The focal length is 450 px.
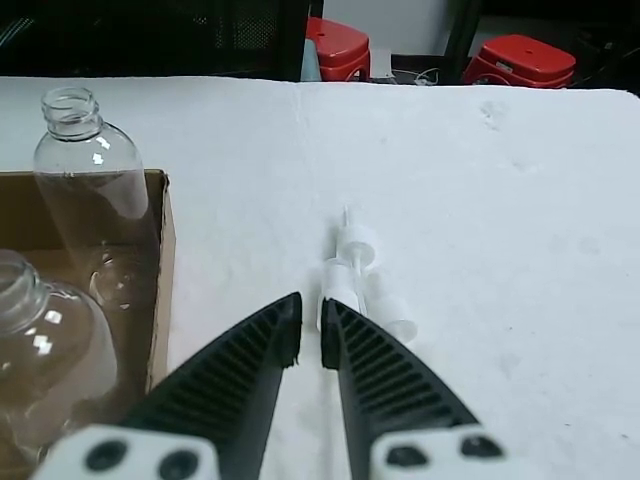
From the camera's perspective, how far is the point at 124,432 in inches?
2.97

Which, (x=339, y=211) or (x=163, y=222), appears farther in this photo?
(x=339, y=211)

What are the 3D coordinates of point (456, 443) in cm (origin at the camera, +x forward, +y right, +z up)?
(7.8, 2.2, -3.5)

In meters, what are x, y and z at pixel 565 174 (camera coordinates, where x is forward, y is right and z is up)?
(0.394, 0.206, 0.058)

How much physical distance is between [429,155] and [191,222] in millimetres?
211

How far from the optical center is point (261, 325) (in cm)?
12.0

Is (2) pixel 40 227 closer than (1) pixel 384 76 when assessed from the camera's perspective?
Yes

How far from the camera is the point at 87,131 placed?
0.593 ft

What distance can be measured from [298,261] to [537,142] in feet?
0.92

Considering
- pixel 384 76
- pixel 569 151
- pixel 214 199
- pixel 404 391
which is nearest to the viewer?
pixel 404 391

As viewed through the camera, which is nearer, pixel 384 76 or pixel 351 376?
pixel 351 376

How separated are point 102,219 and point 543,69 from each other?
1.65 m

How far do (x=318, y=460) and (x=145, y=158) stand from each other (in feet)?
0.83

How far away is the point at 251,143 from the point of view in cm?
37.6

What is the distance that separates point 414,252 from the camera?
0.30 m

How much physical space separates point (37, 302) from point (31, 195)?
151 millimetres

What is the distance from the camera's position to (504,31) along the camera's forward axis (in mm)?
2191

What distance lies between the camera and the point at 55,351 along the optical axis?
130 millimetres

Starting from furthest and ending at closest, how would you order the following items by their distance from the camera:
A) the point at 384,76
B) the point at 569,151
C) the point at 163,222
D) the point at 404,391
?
the point at 384,76, the point at 569,151, the point at 163,222, the point at 404,391

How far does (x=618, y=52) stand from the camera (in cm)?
206.1

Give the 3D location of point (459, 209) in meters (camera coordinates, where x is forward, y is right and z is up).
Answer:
(0.343, 0.099, 0.024)

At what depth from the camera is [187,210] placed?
1.013 feet

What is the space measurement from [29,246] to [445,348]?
248mm
